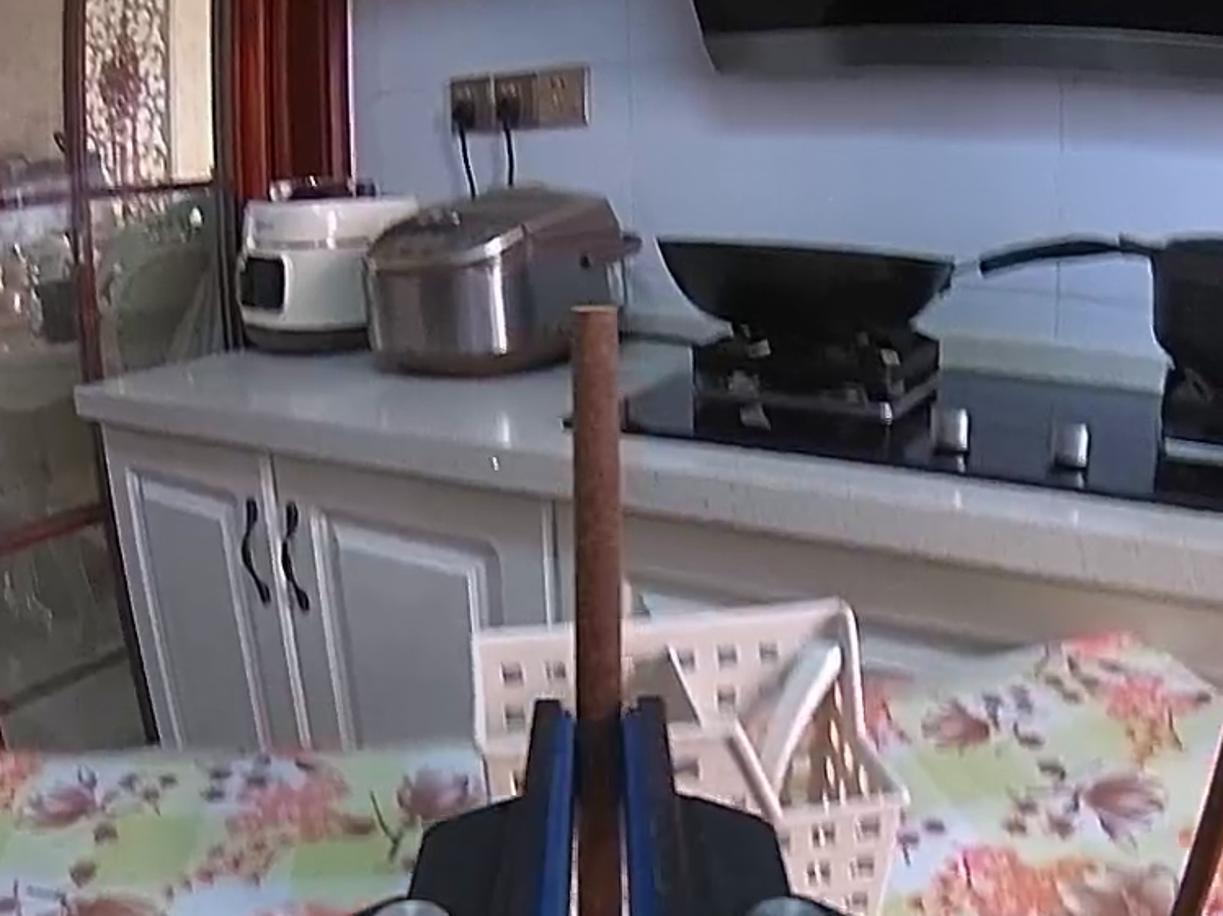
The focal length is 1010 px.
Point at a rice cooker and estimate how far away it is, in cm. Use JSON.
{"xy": [492, 286], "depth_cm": 115.3}
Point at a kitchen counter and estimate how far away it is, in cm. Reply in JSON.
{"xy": [361, 417], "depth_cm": 101.8}
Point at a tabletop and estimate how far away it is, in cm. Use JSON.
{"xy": [149, 882], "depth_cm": 43.7}
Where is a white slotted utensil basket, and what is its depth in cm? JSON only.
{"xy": [818, 735], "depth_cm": 39.3}
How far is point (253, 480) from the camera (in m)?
1.117
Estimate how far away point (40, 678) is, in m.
1.408
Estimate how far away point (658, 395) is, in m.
1.037
